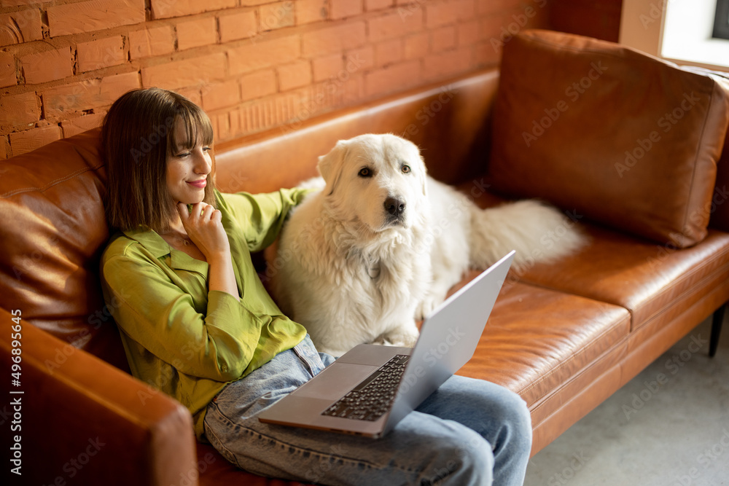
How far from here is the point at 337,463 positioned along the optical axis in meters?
1.32

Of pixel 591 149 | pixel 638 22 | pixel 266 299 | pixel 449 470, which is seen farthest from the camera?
pixel 638 22

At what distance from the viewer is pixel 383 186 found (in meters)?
1.77

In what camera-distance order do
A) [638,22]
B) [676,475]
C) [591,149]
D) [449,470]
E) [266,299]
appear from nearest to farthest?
1. [449,470]
2. [266,299]
3. [676,475]
4. [591,149]
5. [638,22]

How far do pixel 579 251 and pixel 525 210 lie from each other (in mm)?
262

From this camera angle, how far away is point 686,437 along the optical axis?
2285 millimetres

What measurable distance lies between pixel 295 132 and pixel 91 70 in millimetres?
696

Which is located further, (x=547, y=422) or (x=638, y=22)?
(x=638, y=22)

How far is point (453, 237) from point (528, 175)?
0.58 metres

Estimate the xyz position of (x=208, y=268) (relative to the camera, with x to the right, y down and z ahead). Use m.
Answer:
(-0.38, 0.06, 1.60)

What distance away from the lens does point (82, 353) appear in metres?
1.25

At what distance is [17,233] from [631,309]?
5.88ft

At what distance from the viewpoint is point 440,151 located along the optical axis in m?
2.88

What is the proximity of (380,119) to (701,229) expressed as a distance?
1310 millimetres

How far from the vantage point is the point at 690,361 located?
107 inches

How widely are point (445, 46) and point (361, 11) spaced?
1.96ft

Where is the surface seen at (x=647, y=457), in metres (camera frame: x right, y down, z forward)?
(0.96, 0.73, 2.20)

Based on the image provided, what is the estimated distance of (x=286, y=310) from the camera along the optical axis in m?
1.97

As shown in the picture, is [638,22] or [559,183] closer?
[559,183]

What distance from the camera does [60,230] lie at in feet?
4.74

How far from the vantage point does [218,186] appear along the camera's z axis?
208 cm

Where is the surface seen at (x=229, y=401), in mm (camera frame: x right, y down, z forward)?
(-301, 356, 1454)
